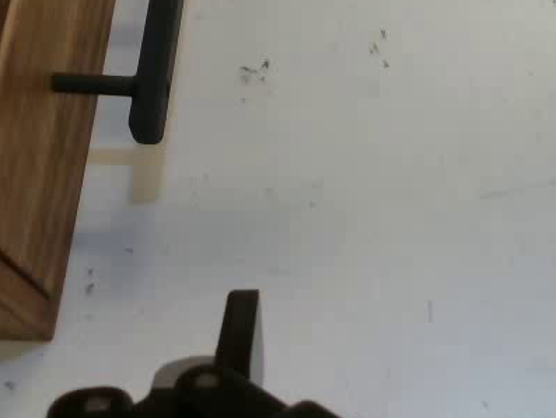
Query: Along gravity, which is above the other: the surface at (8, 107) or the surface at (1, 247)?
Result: It's the surface at (8, 107).
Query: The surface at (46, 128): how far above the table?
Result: Its height is 0.066 metres.
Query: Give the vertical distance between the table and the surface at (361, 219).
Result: Its height is 0.000 metres.
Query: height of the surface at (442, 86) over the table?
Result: Its height is 0.000 metres.
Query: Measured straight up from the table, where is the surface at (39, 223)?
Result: Its height is 0.049 metres.
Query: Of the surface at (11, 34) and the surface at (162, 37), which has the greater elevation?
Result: It's the surface at (11, 34).
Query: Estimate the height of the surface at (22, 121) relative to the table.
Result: Its height is 0.093 metres.
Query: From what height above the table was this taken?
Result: It's 0.409 metres up.
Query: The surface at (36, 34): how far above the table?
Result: It's 0.099 metres up.
